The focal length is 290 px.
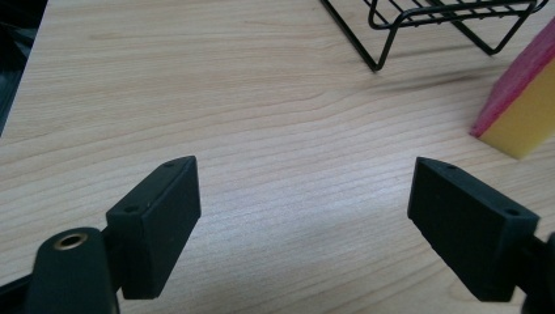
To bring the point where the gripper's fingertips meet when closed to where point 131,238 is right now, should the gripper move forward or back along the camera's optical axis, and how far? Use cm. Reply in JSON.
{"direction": "back", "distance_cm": 4.9}

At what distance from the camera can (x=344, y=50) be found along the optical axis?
219 mm

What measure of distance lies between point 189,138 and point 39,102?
3.77 inches

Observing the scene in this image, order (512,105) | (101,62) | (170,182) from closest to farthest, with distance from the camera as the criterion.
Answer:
(170,182) → (512,105) → (101,62)

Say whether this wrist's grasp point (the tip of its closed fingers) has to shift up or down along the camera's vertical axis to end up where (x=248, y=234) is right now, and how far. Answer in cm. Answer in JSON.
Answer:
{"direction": "down", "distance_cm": 2.9}

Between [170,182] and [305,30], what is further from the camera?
[305,30]

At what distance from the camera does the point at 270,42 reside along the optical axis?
0.219m

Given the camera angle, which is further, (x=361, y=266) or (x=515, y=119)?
(x=515, y=119)

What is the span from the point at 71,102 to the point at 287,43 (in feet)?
0.498

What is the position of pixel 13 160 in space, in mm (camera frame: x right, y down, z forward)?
(-137, 2, 147)

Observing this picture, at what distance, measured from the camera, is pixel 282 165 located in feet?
0.508

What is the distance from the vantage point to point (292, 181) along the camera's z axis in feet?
0.492

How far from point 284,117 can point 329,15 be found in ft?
0.428

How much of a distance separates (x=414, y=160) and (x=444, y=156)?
0.019m

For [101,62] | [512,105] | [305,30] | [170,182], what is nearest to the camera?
[170,182]

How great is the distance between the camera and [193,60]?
0.659ft

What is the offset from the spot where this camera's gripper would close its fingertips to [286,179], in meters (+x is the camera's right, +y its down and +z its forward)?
(-0.005, 0.004, 0.037)

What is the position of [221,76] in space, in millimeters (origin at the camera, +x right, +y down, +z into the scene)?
(-38, -55, 193)

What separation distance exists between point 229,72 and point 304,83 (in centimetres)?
5.2

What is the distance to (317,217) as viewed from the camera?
0.139 meters

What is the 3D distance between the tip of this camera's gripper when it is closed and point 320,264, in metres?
0.043

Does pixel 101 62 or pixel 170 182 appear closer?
pixel 170 182

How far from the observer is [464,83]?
0.206 m

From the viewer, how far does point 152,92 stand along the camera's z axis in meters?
0.181

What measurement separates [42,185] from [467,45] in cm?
31.0

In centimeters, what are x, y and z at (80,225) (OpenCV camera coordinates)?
(-9.0, 3.1, 12.9)

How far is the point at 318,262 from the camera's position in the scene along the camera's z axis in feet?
0.416
